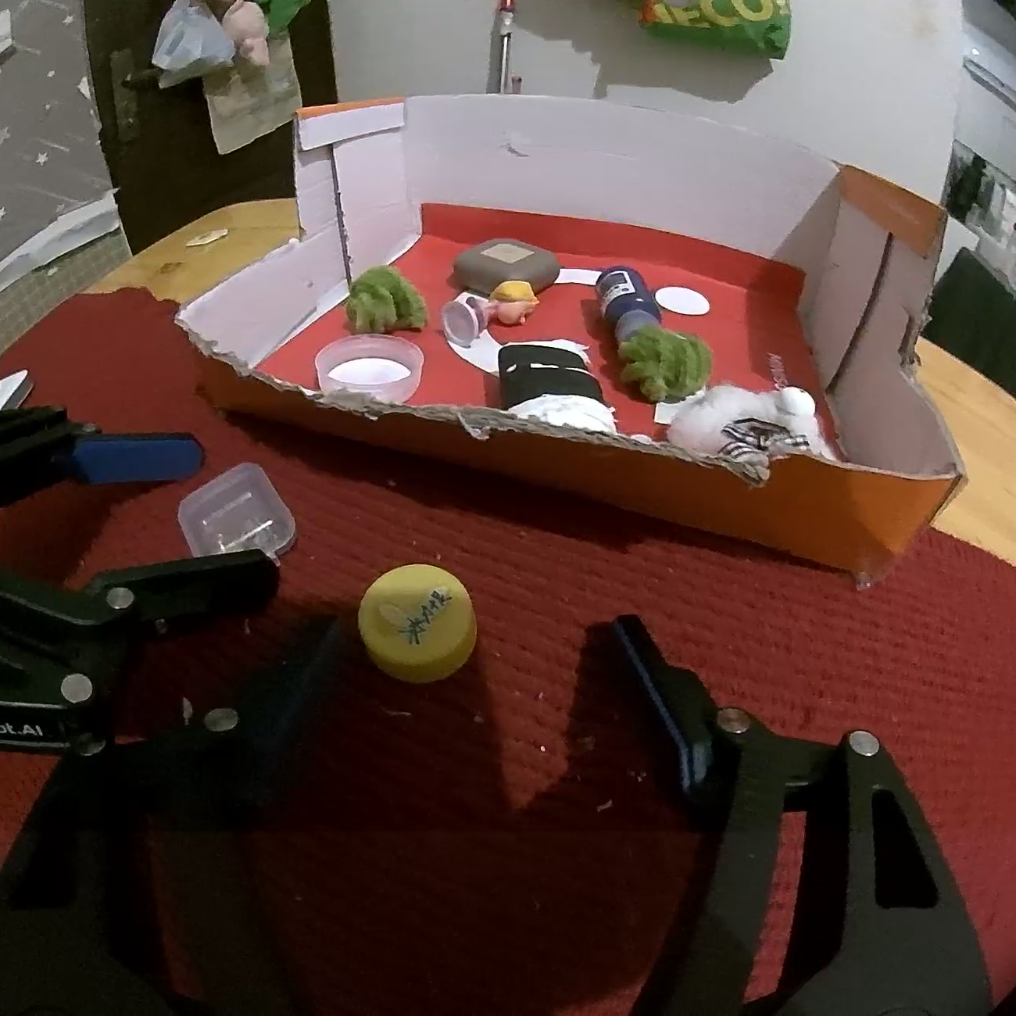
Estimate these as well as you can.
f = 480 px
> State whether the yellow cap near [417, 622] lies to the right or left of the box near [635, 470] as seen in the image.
left
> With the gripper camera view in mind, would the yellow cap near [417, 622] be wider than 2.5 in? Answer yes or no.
no
